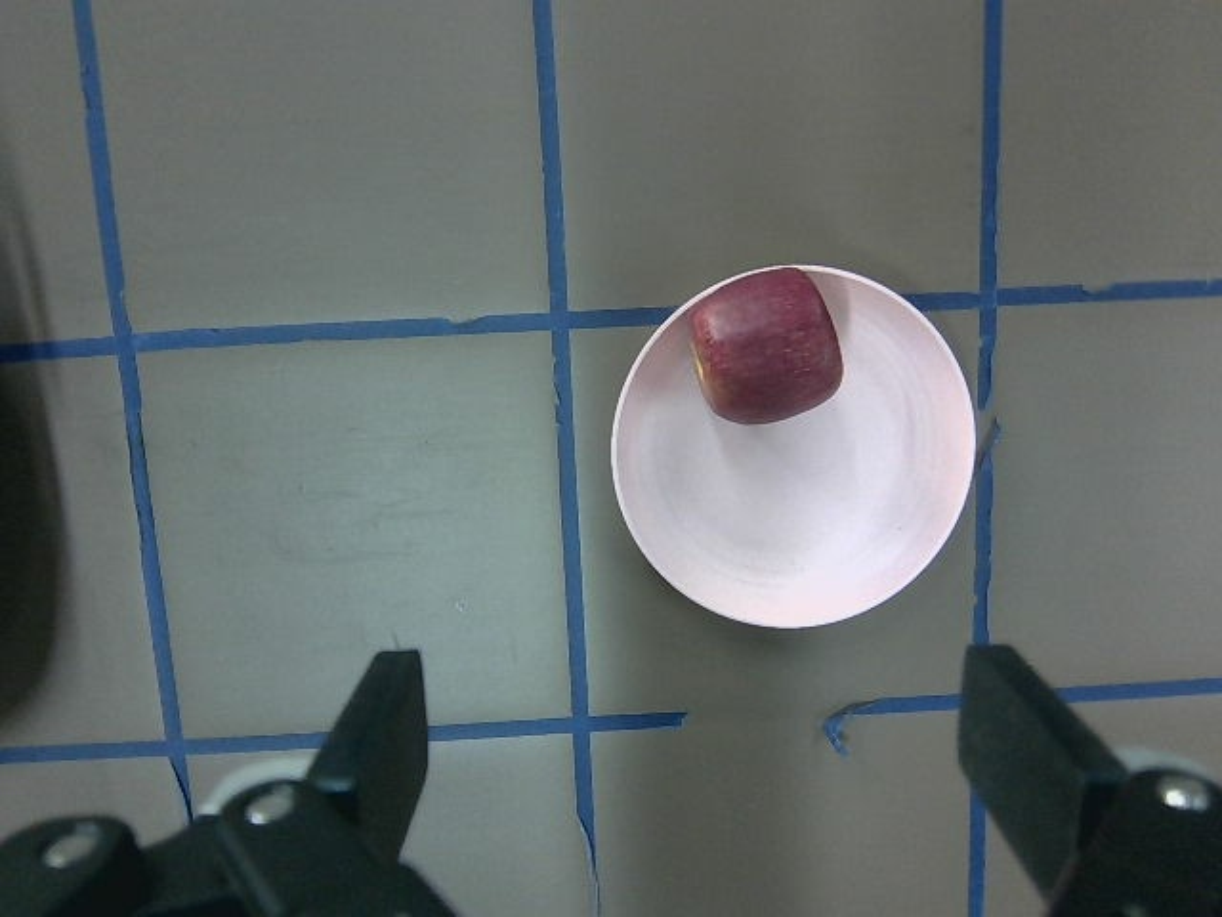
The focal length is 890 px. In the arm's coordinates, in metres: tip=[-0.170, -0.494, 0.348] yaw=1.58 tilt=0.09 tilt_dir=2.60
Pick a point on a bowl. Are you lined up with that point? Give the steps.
Bowl: pixel (787, 524)
Spot straight below the gripper: (632, 452)
Gap right in the image ≈ 0.089 m
Gap up in the image ≈ -0.045 m
Image right, in the arm's axes = (cos(yaw), sin(yaw)) = (cos(1.58), sin(1.58)) = (-0.009, 1.000)
Image up, in the arm's axes = (-sin(yaw), cos(yaw)) = (-1.000, -0.009)
Move = gap right × image right + gap up × image up = 0.089 × (-0.009, 1.000) + (-0.045) × (-1.000, -0.009) = (0.044, 0.089) m
New position = tip + move = (-0.170, -0.494) + (0.044, 0.089) = (-0.126, -0.405) m
Length of the move = √(0.044² + 0.089²) = 0.099 m
Lined up (within 0.02 m)? 0.099 ≥ 0.02, so no
